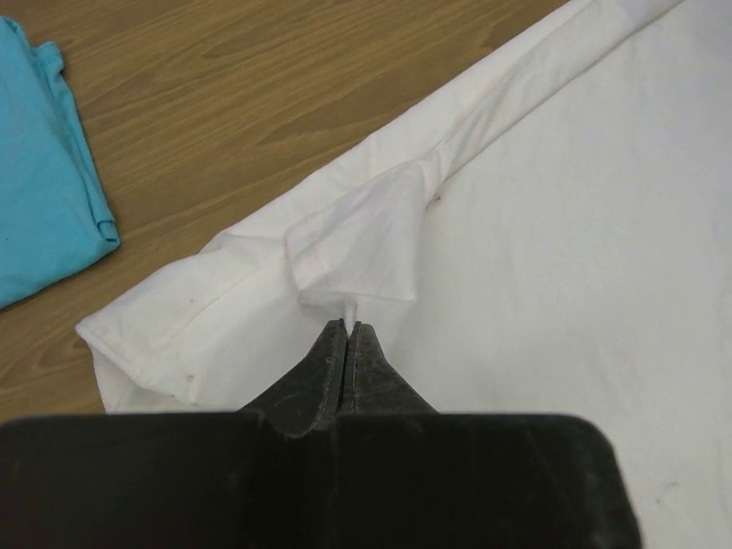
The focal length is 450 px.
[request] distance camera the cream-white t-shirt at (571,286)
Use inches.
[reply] 11.3 inches
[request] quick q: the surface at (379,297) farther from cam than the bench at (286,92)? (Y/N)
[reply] N
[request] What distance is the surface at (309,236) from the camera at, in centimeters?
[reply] 26.9 centimeters
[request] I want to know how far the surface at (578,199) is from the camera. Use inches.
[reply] 12.0 inches
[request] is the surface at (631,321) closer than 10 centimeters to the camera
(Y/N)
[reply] N
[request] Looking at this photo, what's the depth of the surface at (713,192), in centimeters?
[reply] 30.3 centimeters
